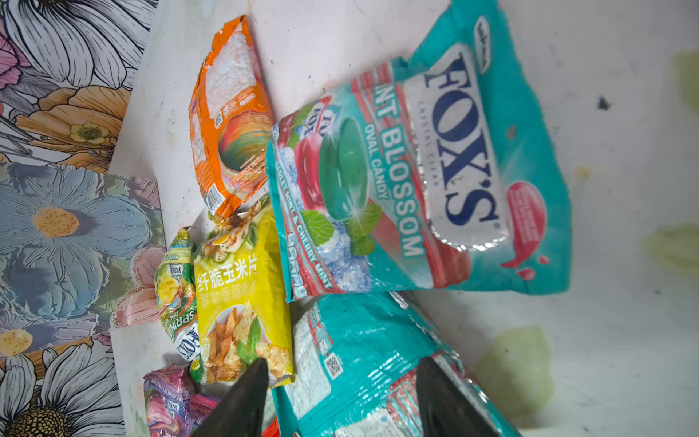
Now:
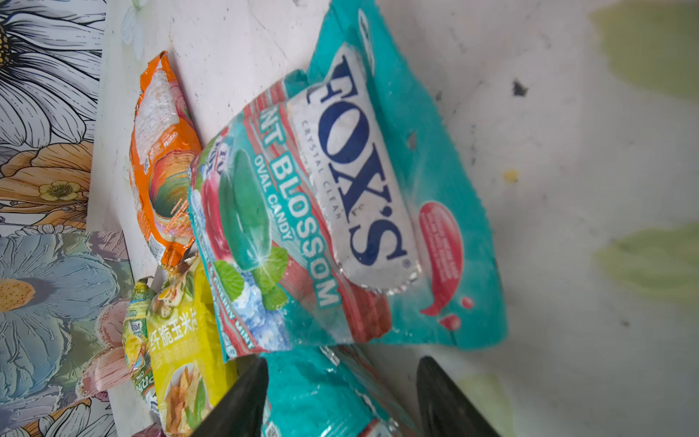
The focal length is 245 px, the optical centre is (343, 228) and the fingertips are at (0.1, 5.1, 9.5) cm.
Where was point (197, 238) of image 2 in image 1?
[277, 191]
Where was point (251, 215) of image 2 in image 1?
[352, 174]
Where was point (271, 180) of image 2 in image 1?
[378, 146]
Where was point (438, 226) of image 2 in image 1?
[525, 201]
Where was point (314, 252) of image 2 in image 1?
[406, 212]
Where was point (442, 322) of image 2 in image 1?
[519, 273]
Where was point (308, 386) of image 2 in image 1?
[376, 323]
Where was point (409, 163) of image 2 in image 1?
[504, 149]
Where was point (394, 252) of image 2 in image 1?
[487, 216]
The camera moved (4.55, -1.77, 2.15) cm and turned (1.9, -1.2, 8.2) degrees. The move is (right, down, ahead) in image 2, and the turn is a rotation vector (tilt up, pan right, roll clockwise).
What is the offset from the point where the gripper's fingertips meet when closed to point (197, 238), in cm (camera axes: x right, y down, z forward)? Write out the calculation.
Same point in image 1: (277, 191)
Lens distortion: small
Corrected for the turn = (277, 191) rotated by (-1.9, 1.2, -8.2) degrees = (279, 209)
Shift in x = 279 - 197 = 82 px
Pixels from centre = 279 - 343 = -64 px
Depth = (focal length * move right - pixels from centre * move ahead) / shift = (245 * 4.55 - (-64) * 2.15) / 82 = (1114.75 - (-137.6)) / 82 = 1252.35 / 82 = 15.3 cm
Right of the camera = (x - centre x) * depth / focal length = (197 - 343) * 15.3 / 245 = -9.1 cm
Down from the camera = (y - centre y) * depth / focal length = (238 - 228) * 15.3 / 245 = 0.6 cm
Offset = (right, down, depth) - fingertips = (-9.1, 0.6, 15.3) - (0.1, 5.1, 9.5) = (-9.2, -4.5, 5.8) cm
Between the fingers? no
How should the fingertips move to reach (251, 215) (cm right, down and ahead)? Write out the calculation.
Same point in image 1: (352, 174)
Lens distortion: small
Corrected for the turn = (352, 174) rotated by (-1.9, 1.2, -8.2) degrees = (350, 181)
Shift in x = 350 - 251 = 99 px
Pixels from centre = 350 - 343 = 7 px
Depth = (focal length * move right - pixels from centre * move ahead) / shift = (245 * 4.55 - 7 * 2.15) / 99 = (1114.75 - 15.05) / 99 = 1099.7 / 99 = 11.1 cm
Right of the camera = (x - centre x) * depth / focal length = (251 - 343) * 11.1 / 245 = -4.2 cm
Down from the camera = (y - centre y) * depth / focal length = (215 - 228) * 11.1 / 245 = -0.6 cm
Offset = (right, down, depth) - fingertips = (-4.2, -0.6, 11.1) - (0.1, 5.1, 9.5) = (-4.3, -5.7, 1.6) cm
Between the fingers? no
